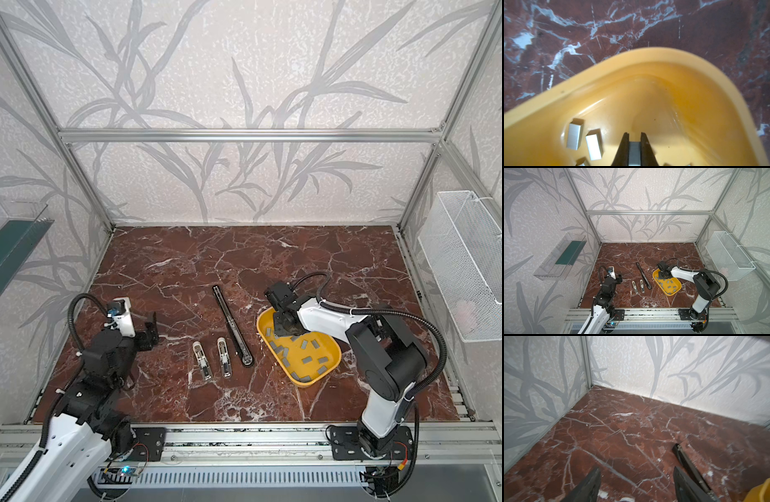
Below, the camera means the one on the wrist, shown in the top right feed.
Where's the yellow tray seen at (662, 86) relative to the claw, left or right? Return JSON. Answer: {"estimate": "right"}
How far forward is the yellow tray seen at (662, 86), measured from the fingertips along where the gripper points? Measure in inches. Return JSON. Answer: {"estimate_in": 1.1}
